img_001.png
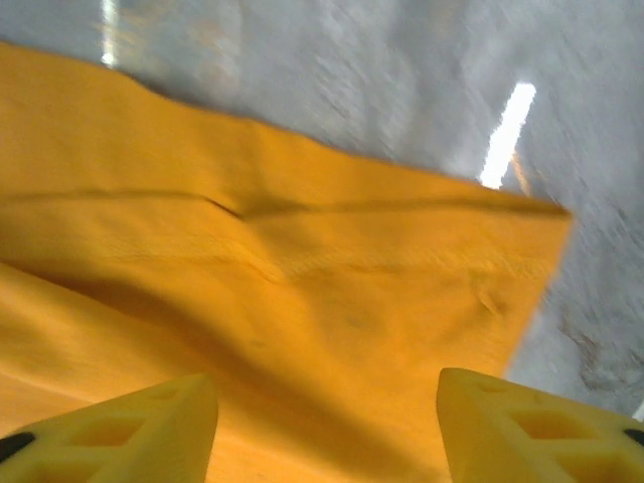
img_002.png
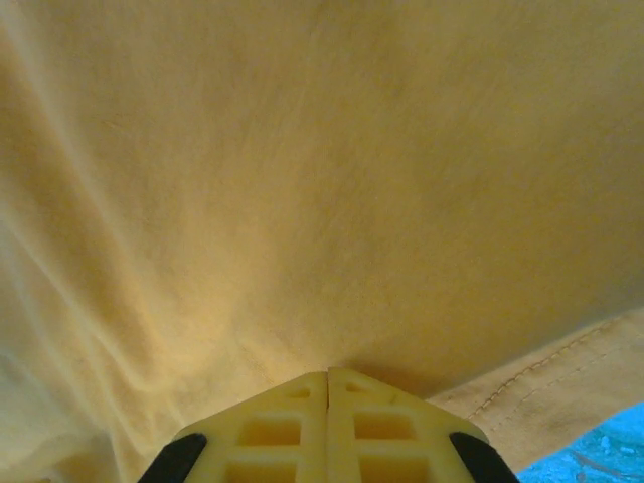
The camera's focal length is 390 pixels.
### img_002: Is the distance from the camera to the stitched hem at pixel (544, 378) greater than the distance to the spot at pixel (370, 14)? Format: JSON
{"result": true}

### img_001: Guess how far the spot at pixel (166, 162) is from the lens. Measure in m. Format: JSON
{"result_m": 0.128}

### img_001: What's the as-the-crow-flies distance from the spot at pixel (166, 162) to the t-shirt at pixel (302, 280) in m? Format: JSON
{"result_m": 0.061}

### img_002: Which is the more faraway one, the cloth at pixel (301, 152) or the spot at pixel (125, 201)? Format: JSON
{"result": "spot at pixel (125, 201)"}

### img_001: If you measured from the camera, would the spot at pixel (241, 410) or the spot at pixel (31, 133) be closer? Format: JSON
{"result": "spot at pixel (31, 133)"}

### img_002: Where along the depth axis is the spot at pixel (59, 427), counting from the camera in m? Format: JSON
{"result_m": 0.178}

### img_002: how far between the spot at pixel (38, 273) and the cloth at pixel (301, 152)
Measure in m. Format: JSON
{"result_m": 0.116}

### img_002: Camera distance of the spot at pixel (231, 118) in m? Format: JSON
{"result_m": 0.091}

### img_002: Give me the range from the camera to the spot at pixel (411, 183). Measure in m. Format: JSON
{"result_m": 0.084}

